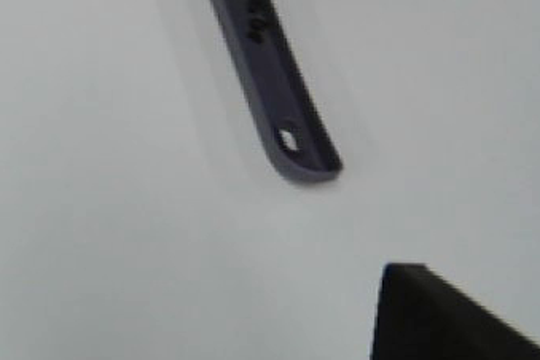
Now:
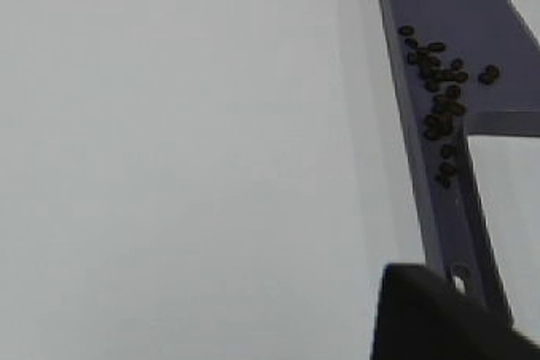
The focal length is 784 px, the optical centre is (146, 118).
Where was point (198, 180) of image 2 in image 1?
[9, 99]
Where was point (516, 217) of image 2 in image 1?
[328, 57]
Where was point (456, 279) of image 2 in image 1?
[284, 133]
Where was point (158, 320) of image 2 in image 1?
[0, 260]
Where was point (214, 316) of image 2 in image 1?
[57, 238]
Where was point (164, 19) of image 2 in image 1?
out of view
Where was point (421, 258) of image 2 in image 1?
[248, 122]
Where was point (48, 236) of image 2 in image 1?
out of view
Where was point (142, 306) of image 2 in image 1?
out of view
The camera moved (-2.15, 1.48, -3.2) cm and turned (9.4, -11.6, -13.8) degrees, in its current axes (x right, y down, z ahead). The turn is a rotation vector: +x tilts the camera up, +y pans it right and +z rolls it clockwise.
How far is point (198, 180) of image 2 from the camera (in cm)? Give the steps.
Same point in image 1: (9, 99)
Lens distortion: small
Corrected for the turn = (9, 99) rotated by (-9.4, 11.6, 13.8) degrees = (160, 214)
Disparity in x = 160 - 198 = -38 px
Pixels from centre = 160 - 146 = 14 px
Depth = (focal length * move right - pixels from centre * move ahead) / disparity = (784 * (-2.15) - 14 * (-3.2)) / (-38) = (-1685.6 - (-44.8)) / (-38) = -1640.8 / (-38) = 43.2 cm
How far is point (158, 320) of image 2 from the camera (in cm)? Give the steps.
Same point in image 1: (0, 260)
Lens distortion: small
Corrected for the turn = (0, 260) rotated by (-9.4, 11.6, 13.8) degrees = (111, 371)
Disparity in y = 371 - 320 = 51 px
Pixels from centre = 371 - 118 = 253 px
Depth = (focal length * move down - pixels from centre * move ahead) / disparity = (784 * 1.48 - 253 * (-3.2)) / 51 = (1160.32 - (-809.6)) / 51 = 1969.92 / 51 = 38.6 cm
